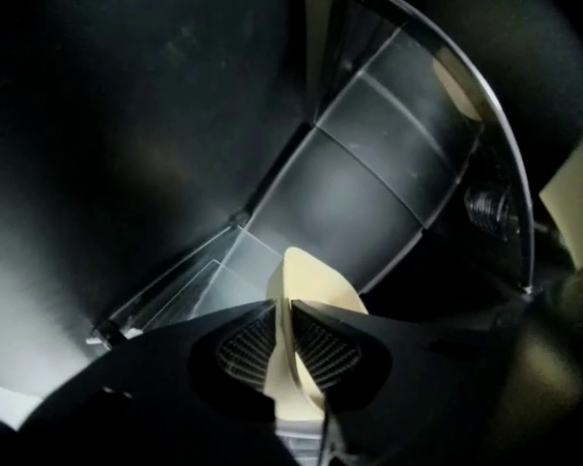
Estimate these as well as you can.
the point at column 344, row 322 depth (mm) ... 73
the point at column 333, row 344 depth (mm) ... 75
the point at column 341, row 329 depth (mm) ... 71
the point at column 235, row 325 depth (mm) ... 76
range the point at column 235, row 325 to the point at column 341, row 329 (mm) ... 56
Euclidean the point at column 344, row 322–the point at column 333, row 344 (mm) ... 15
